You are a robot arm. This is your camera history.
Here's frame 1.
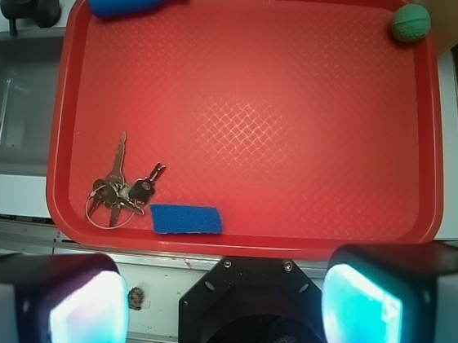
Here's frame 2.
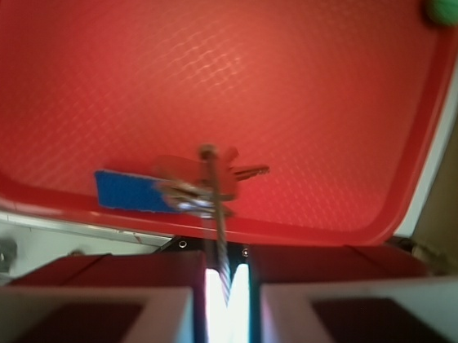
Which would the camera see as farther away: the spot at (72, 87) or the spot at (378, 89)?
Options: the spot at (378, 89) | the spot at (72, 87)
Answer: the spot at (378, 89)
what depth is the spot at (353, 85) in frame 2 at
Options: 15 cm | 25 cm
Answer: 25 cm
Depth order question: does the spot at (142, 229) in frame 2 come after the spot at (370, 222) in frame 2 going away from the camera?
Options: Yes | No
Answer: No
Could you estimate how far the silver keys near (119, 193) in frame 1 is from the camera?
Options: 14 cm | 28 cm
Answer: 28 cm
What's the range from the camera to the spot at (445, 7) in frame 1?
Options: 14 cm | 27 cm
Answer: 27 cm
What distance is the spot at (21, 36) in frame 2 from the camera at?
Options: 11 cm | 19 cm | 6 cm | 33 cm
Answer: 19 cm
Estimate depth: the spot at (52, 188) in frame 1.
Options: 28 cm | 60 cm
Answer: 28 cm
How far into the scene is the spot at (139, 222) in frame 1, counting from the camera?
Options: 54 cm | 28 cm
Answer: 28 cm
